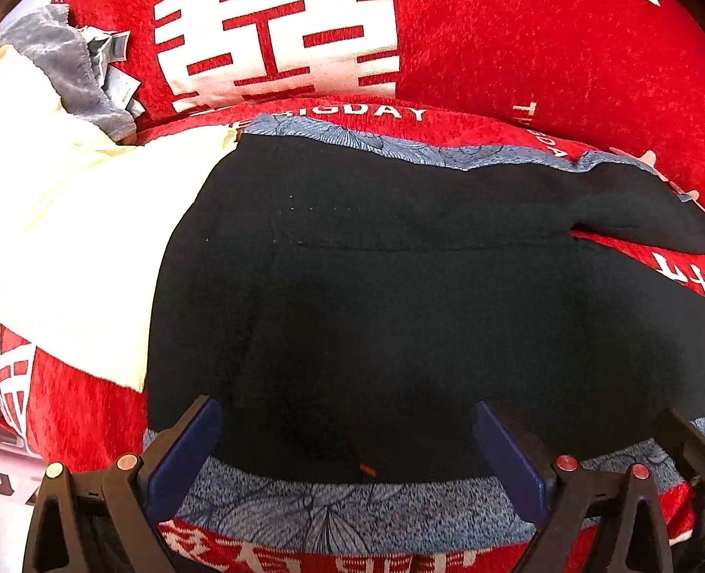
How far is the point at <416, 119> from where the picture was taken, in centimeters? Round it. 33 centimeters, roughly.
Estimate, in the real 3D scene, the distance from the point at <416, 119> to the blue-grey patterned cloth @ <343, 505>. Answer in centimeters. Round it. Around 39 centimeters.
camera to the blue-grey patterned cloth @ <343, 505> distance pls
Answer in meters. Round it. Close to 0.12 meters.
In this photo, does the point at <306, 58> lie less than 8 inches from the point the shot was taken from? Nope.
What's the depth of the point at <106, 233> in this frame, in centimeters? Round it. The camera is 21 centimeters from the point at <106, 233>.
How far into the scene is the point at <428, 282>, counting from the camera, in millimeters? Roughly 161 millimeters.
